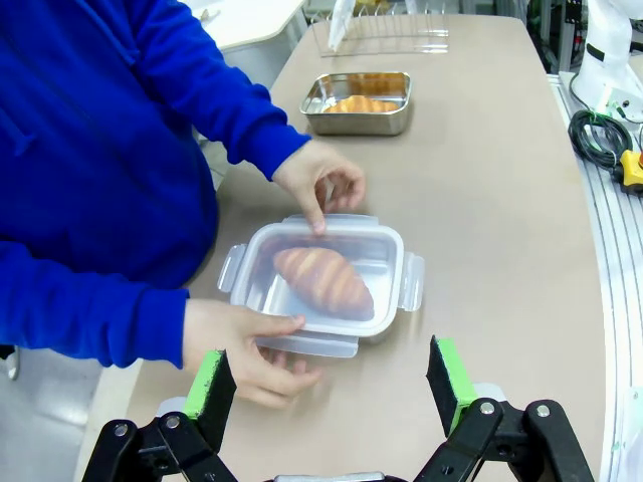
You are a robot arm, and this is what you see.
### Estimate the camera's range to the point at [141, 388]. Reply in plain English.
Close to 17.4 inches.

### Where in the image do you see a croissant, and how far from the camera (in inches)?
[324, 282], 15.4 inches

### Locate a lidded container and estimate the distance from the camera (inches).
[402, 282], 15.4 inches

